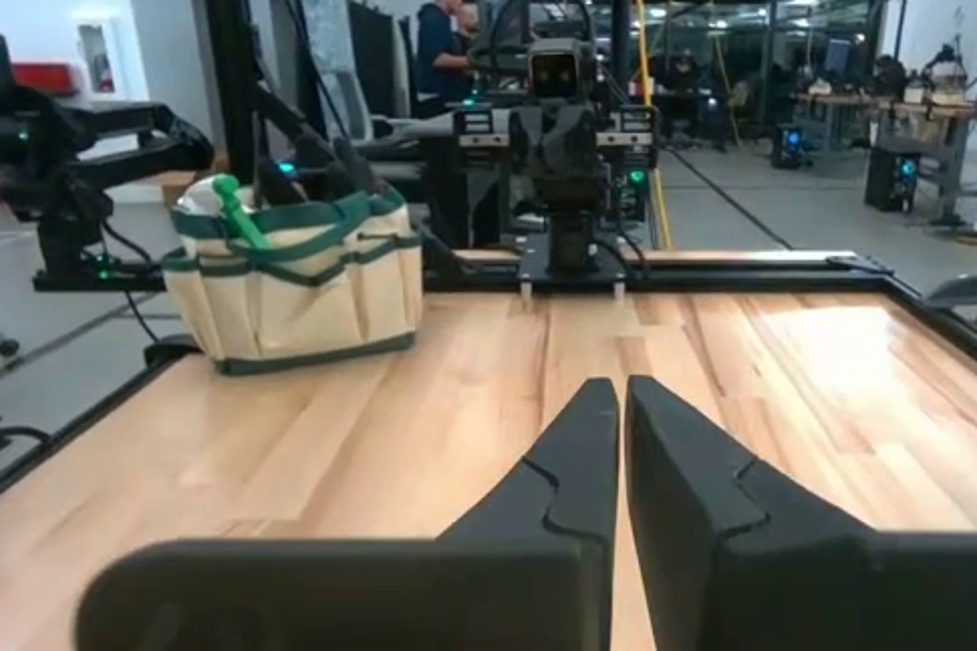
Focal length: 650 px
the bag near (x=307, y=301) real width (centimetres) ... 19.8
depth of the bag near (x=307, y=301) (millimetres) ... 534
